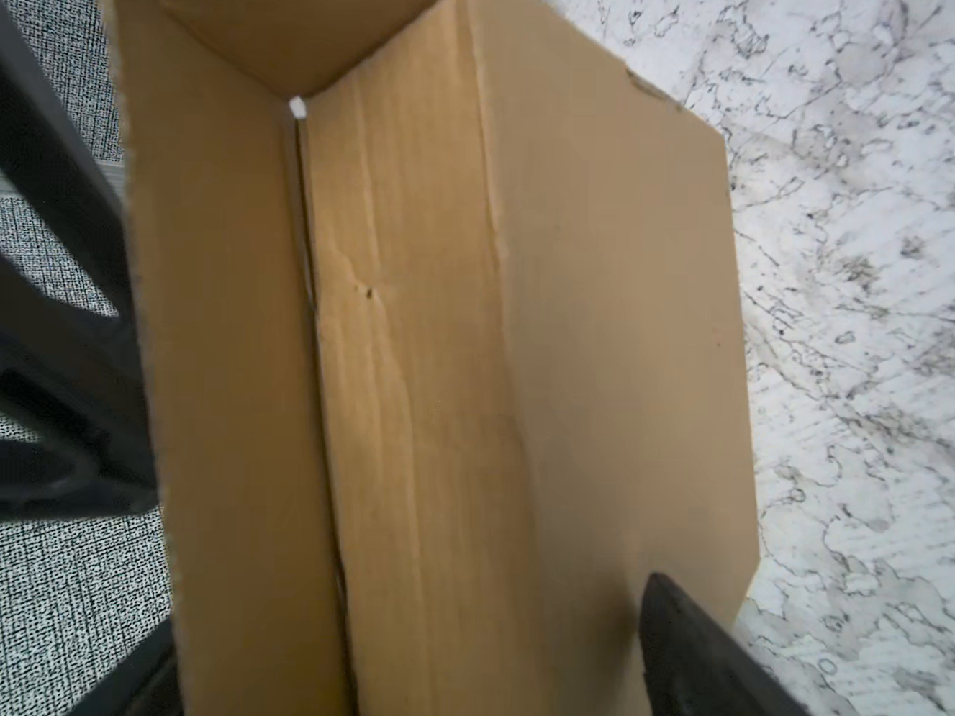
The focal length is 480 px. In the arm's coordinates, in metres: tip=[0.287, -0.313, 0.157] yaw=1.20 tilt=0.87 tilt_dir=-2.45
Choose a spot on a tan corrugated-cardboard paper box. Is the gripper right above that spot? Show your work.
Tan corrugated-cardboard paper box: at (437, 271)
Going straight down, the gripper lands at: (428, 596)
Error right in the image ≈ 0.011 m
Error up in the image ≈ 0.059 m
Image right, in the arm's axes = (cos(yaw), sin(yaw)) = (cos(1.20), sin(1.20)) = (0.362, 0.932)
Image up, in the arm's axes = (-sin(yaw), cos(yaw)) = (-0.932, 0.362)
Move = error right · image right + error up · image up = 0.011 · (0.362, 0.932) + 0.059 · (-0.932, 0.362) = (-0.051, 0.032) m
Goal = tip + move = (0.287, -0.313) + (-0.051, 0.032) = (0.236, -0.281) m
Distance to move = √((-0.051)² + 0.032²) = 0.060 m
Lined up (within 0.02 m)? 0.060 ≥ 0.02, so no
